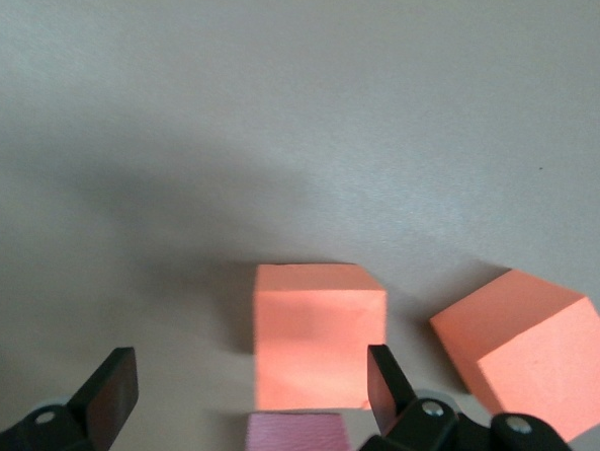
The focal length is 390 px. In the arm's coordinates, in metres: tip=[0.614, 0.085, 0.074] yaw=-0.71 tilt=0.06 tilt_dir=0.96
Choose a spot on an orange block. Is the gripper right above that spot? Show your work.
Orange block: at (316, 330)
Where the gripper would land: (255, 333)
Gap right in the picture ≈ 0.028 m
Gap up in the picture ≈ 0.001 m
Picture right, in the arm's axes = (cos(yaw), sin(yaw)) = (cos(-0.71), sin(-0.71)) = (0.758, -0.652)
Picture up, in the arm's axes = (-sin(yaw), cos(yaw)) = (0.652, 0.758)
Move = gap right × picture right + gap up × picture up = 0.028 × (0.758, -0.652) + 0.001 × (0.652, 0.758) = (0.022, -0.017) m
Goal = tip + move = (0.614, 0.085) + (0.022, -0.017) = (0.636, 0.068) m
Length of the move = √(0.022² + (-0.017)²) = 0.028 m
Lined up (within 0.02 m)? 0.028 ≥ 0.02, so no
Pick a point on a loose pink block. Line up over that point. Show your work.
Loose pink block: at (296, 431)
Where the gripper would land: (255, 333)
Gap right in the picture ≈ 0.022 m
Gap up in the picture ≈ -0.076 m
Picture right, in the arm's axes = (cos(yaw), sin(yaw)) = (cos(-0.71), sin(-0.71)) = (0.758, -0.652)
Picture up, in the arm's axes = (-sin(yaw), cos(yaw)) = (0.652, 0.758)
Move = gap right × picture right + gap up × picture up = 0.022 × (0.758, -0.652) + (-0.076) × (0.652, 0.758) = (-0.033, -0.072) m
Goal = tip + move = (0.614, 0.085) + (-0.033, -0.072) = (0.581, 0.013) m
Length of the move = √((-0.033)² + (-0.072)²) = 0.079 m
Already lined up (within 0.02 m)? 0.079 ≥ 0.02, so no
